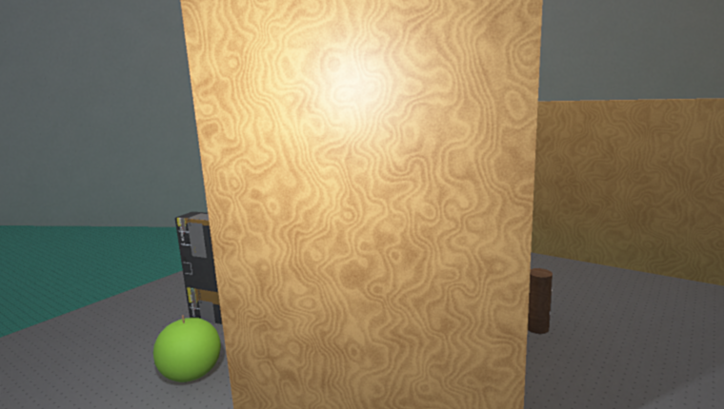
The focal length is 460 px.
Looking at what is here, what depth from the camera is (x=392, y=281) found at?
42.7cm

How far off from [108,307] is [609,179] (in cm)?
101.7

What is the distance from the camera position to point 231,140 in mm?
442

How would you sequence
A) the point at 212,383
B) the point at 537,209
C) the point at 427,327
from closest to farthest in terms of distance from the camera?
the point at 427,327 < the point at 212,383 < the point at 537,209

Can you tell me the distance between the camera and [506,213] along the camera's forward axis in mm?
379

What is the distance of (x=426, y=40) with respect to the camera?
0.36m

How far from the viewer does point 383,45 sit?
375 mm

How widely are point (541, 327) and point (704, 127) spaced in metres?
0.54

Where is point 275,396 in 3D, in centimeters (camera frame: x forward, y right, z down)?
(50.4, -9.4, 21.0)

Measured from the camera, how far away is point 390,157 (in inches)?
15.65

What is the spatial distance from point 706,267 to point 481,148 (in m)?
0.81

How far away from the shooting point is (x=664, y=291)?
2.535 feet

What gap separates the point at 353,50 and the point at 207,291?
0.50m

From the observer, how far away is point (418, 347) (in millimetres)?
435

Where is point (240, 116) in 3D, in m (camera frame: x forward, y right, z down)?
(0.432, -0.114, -0.083)

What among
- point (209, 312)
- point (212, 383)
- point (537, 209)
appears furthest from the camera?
point (537, 209)

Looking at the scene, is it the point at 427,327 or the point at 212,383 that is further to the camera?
the point at 212,383

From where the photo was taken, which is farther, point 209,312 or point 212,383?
point 209,312

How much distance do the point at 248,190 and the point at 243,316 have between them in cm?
13.9

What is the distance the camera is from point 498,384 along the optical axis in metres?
0.42

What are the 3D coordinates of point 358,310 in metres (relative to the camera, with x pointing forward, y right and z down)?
(0.445, -0.003, 0.103)

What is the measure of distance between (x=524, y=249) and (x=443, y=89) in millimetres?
149
